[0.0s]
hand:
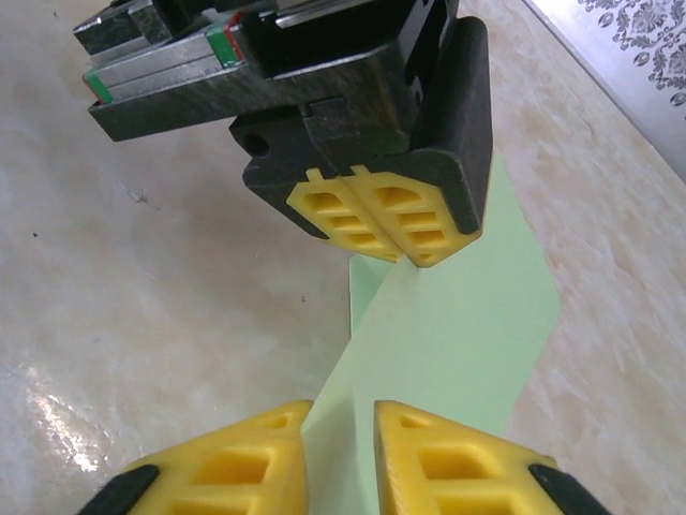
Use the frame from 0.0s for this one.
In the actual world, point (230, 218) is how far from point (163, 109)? 8.4cm
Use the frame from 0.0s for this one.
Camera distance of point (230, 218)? 16.7cm
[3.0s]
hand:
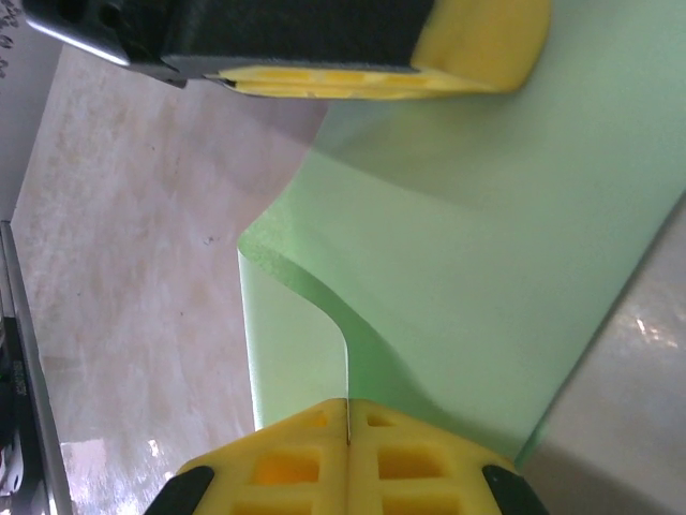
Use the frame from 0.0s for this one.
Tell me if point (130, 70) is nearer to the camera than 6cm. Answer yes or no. no
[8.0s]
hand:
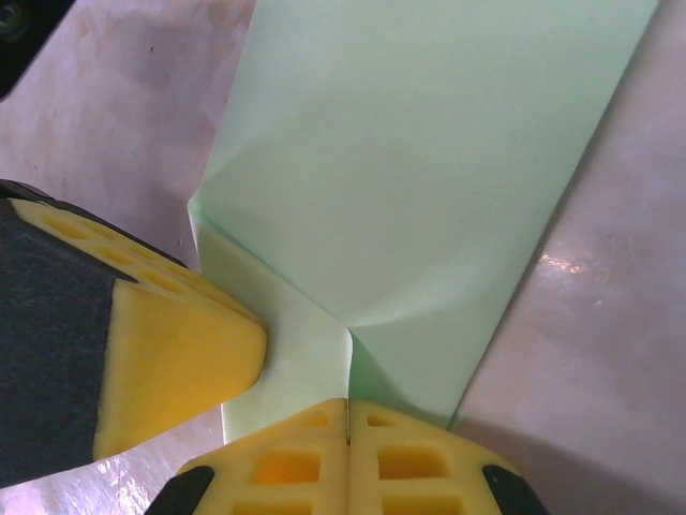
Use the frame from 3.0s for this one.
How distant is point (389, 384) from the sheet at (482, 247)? 4.0cm
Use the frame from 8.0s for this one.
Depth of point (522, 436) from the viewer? 7.6cm
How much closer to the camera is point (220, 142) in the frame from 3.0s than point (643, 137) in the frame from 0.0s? 29.1cm
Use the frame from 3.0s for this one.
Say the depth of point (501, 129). 9.4cm
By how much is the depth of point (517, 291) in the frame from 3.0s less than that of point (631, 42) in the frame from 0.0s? 37.8cm
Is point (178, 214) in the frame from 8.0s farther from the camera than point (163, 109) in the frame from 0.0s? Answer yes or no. yes
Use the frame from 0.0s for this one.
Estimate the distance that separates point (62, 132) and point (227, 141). 6.1cm
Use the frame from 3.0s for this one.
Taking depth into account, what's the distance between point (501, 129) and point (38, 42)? 59.2cm
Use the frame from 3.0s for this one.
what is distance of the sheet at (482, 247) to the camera 9.3cm
